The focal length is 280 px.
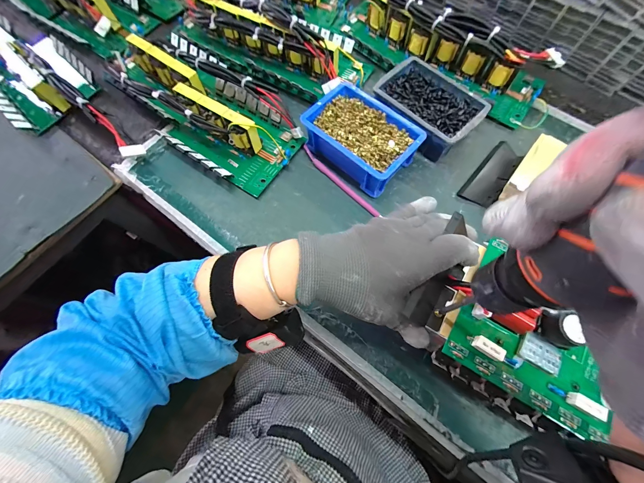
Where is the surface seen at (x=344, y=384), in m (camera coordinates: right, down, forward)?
(0.038, 0.240, 0.465)

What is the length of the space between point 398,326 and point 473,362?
0.064 meters

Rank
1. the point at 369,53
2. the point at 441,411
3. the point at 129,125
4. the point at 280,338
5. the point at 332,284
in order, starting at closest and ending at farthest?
the point at 332,284
the point at 280,338
the point at 441,411
the point at 129,125
the point at 369,53

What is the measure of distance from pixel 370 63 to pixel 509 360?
0.484m

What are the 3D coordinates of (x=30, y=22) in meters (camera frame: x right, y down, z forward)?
(-0.576, -0.433, 0.547)

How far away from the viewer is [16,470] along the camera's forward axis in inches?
5.74

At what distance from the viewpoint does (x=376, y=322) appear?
235 mm

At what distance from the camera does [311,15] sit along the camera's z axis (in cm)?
52.4

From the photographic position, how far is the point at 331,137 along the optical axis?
1.201 feet

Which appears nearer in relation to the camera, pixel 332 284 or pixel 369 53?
pixel 332 284

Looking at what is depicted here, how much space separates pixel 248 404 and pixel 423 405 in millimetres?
261

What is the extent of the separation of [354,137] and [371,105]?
0.178 ft

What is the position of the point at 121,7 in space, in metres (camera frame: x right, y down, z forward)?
(-0.394, -0.459, 0.543)

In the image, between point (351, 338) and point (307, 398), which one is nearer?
point (351, 338)

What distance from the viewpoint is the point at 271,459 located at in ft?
0.742

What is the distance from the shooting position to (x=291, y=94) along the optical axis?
0.466 metres

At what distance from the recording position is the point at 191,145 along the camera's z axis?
0.417 meters

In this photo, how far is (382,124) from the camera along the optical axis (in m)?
0.383

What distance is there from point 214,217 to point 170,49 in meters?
0.290

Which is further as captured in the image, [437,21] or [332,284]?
[437,21]

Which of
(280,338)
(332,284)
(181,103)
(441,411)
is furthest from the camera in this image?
(181,103)

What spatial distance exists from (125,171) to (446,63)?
0.543 meters

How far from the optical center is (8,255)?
0.364 metres
